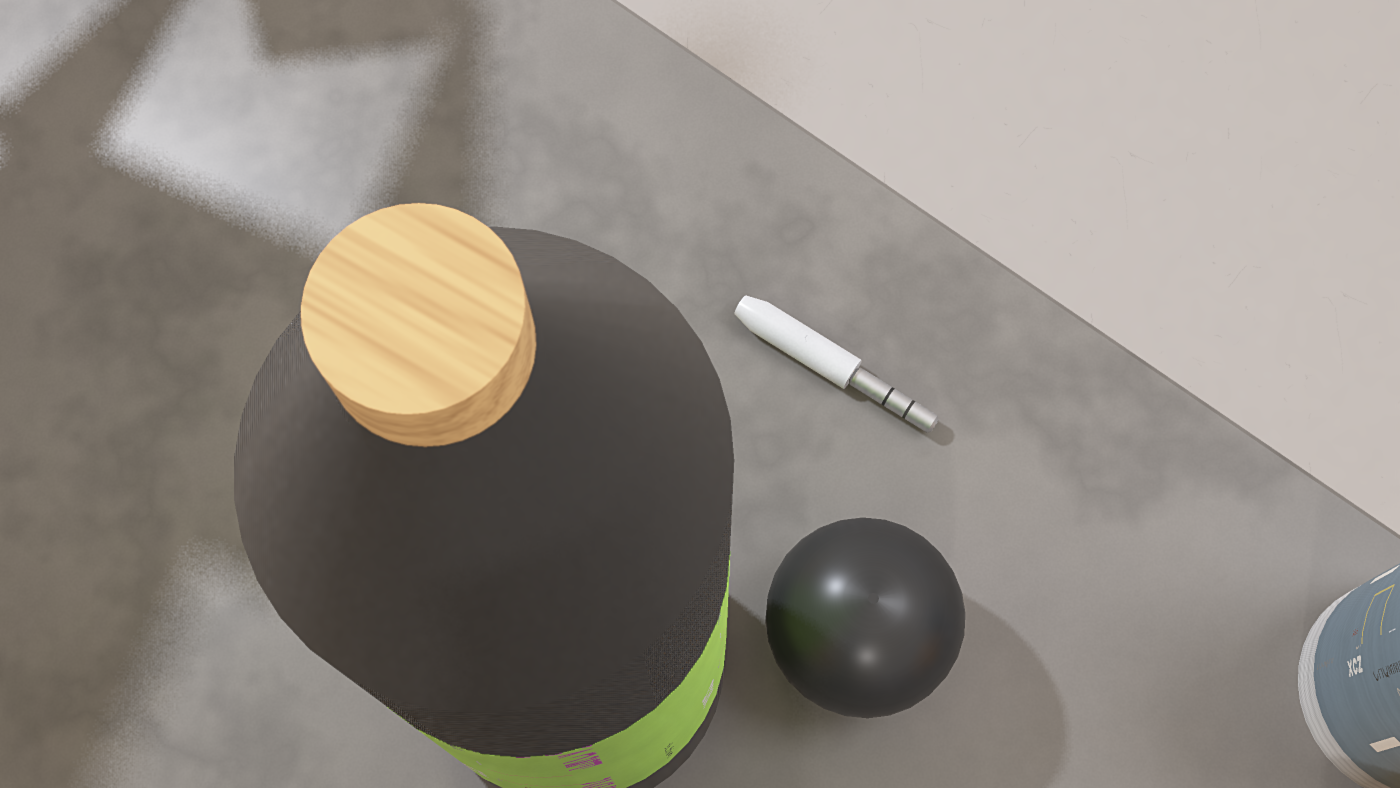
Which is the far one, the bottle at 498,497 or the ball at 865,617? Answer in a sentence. The ball, it's more distant.
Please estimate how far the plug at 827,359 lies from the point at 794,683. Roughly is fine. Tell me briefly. roughly 106 millimeters
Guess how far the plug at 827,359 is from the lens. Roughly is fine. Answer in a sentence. It's roughly 554 millimeters from the lens.
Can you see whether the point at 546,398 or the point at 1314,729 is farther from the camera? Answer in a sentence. That would be the point at 1314,729.
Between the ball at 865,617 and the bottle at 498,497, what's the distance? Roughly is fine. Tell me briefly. approx 234 millimeters
